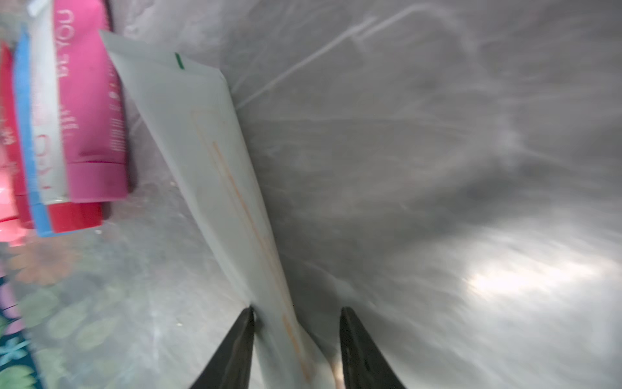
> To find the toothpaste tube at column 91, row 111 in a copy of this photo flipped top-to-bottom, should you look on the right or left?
left
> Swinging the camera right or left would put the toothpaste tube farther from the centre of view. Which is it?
right
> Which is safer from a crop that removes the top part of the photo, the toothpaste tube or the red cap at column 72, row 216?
the red cap
